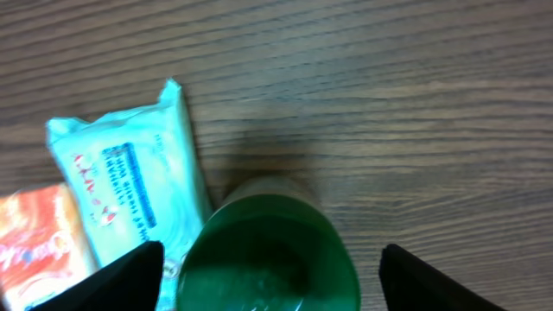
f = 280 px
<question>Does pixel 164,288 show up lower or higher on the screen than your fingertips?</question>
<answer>lower</answer>
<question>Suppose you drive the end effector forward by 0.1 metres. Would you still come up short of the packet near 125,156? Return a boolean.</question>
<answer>false</answer>
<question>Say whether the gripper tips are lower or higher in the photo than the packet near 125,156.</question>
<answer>lower</answer>
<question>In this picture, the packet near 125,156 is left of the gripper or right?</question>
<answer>left</answer>
